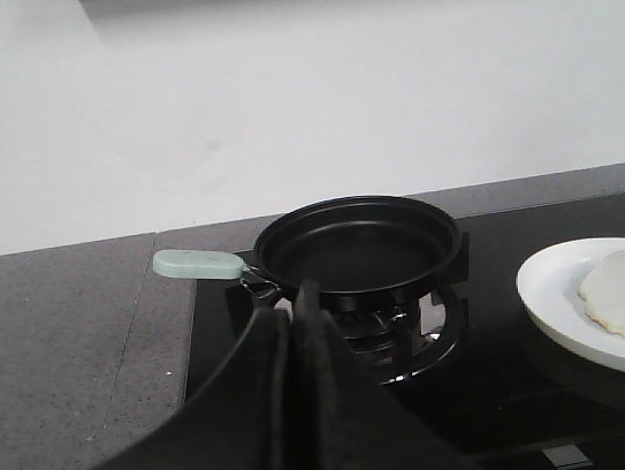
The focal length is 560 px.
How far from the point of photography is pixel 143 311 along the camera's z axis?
560 millimetres

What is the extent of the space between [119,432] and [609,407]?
1.123 ft

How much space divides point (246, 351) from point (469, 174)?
2.297 feet

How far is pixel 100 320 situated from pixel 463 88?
1.630 feet

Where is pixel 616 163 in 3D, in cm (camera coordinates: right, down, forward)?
(41.2, -9.8, 78.1)

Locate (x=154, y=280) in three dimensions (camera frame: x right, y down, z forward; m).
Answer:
(-0.172, 0.050, 0.614)

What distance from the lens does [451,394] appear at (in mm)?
413

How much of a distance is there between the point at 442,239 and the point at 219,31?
354 millimetres

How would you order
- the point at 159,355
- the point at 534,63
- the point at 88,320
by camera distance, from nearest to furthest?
the point at 159,355 → the point at 88,320 → the point at 534,63

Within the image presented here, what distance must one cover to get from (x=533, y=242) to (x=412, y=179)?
0.194 meters

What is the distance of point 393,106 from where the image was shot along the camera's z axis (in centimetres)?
69.8

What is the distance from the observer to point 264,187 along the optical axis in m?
0.724

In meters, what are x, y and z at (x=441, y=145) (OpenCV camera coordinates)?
(0.166, -0.115, 0.731)

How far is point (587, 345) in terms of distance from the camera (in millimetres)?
412

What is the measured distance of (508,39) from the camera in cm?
68.0

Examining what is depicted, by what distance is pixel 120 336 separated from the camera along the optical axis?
1.720 ft

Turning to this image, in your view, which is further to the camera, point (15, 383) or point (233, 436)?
point (15, 383)

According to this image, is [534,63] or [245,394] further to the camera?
[534,63]

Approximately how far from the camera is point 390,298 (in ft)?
1.289

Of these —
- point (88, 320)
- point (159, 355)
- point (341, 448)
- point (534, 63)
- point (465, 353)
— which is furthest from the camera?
point (534, 63)

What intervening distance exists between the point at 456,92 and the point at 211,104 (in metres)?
0.301

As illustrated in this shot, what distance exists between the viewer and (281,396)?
91 mm
